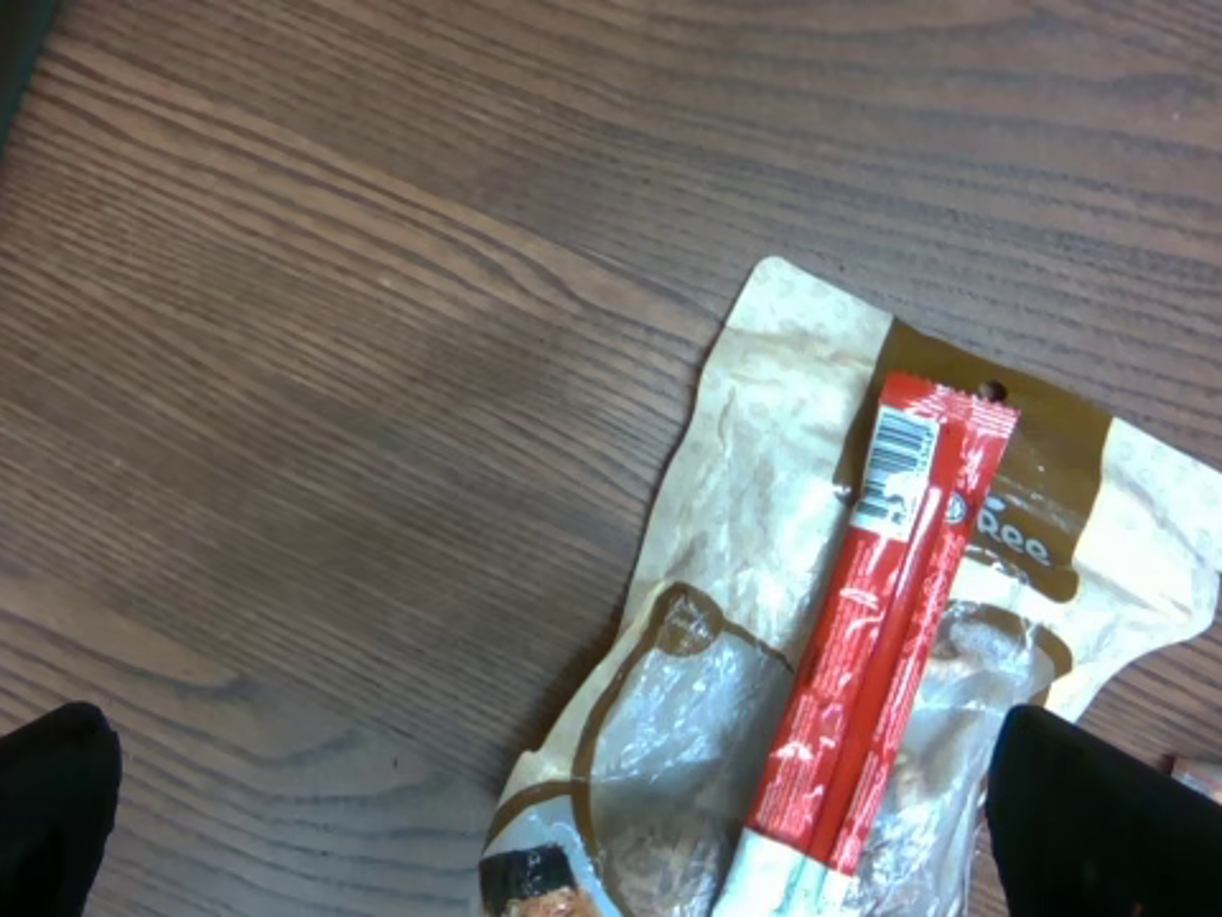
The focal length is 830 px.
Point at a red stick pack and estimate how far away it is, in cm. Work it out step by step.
Position in the image: (943, 431)
Edge pixels: (793, 846), (954, 389)
Size in pixels = sqrt((954 - 793)^2 + (846 - 389)^2) = 485 px
Real size ≈ 12.5 cm
Distance from the camera = focal length * real size / size in pixels = 830 * 12.5 / 485 = 21.4 cm
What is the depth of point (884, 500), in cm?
21.4
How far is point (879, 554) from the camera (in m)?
0.213
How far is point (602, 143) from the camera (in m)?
0.257
